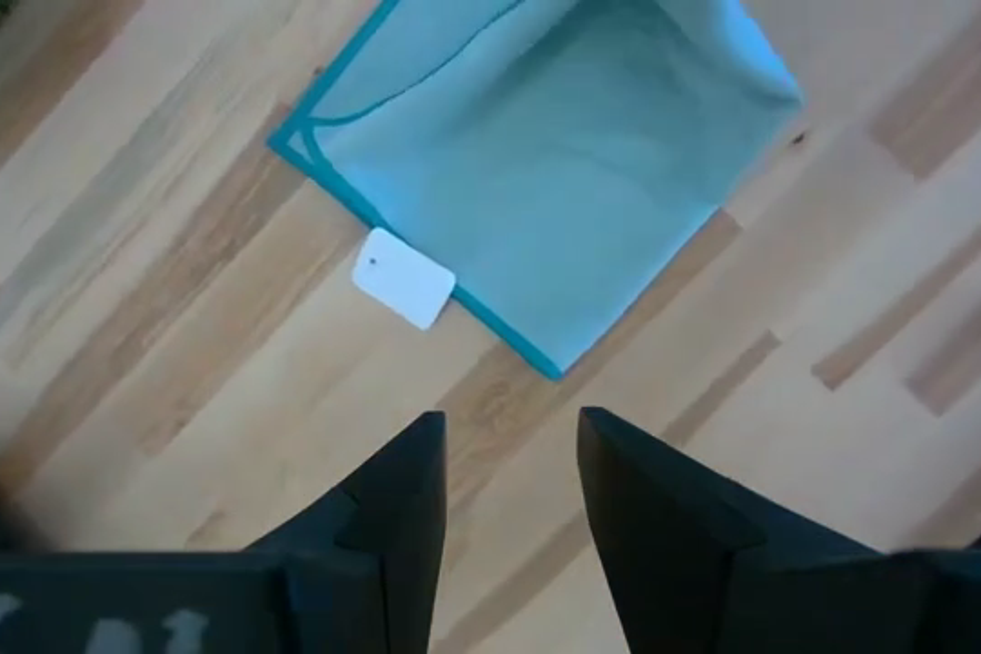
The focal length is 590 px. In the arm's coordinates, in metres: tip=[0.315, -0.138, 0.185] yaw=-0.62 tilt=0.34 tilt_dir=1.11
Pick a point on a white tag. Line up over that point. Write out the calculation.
White tag: at (398, 275)
Going straight down, the gripper lands at: (496, 365)
Offset right in the picture ≈ -0.050 m
Offset up in the picture ≈ 0.046 m
Picture right, in the arm's axes = (cos(yaw), sin(yaw)) = (cos(-0.62), sin(-0.62)) = (0.814, -0.581)
Picture up, in the arm's axes = (-sin(yaw), cos(yaw)) = (0.581, 0.814)
Move = offset right × picture right + offset up × picture up = -0.050 × (0.814, -0.581) + 0.046 × (0.581, 0.814) = (-0.014, 0.066) m
New position = tip + move = (0.315, -0.138) + (-0.014, 0.066) = (0.301, -0.072) m
Length of the move = √((-0.014)² + 0.066²) = 0.067 m
Lined up before moving (within 0.02 m)? 0.067 ≥ 0.02, so no
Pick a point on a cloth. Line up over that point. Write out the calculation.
Cloth: at (540, 133)
Going straight down, the gripper lands at: (496, 365)
Offset right in the picture ≈ 0.022 m
Offset up in the picture ≈ 0.117 m
Picture right, in the arm's axes = (cos(yaw), sin(yaw)) = (cos(-0.62), sin(-0.62)) = (0.814, -0.581)
Picture up, in the arm's axes = (-sin(yaw), cos(yaw)) = (0.581, 0.814)
Move = offset right × picture right + offset up × picture up = 0.022 × (0.814, -0.581) + 0.117 × (0.581, 0.814) = (0.086, 0.082) m
New position = tip + move = (0.315, -0.138) + (0.086, 0.082) = (0.401, -0.056) m
Length of the move = √(0.086² + 0.082²) = 0.119 m
Lined up before moving (within 0.02 m)? 0.119 ≥ 0.02, so no
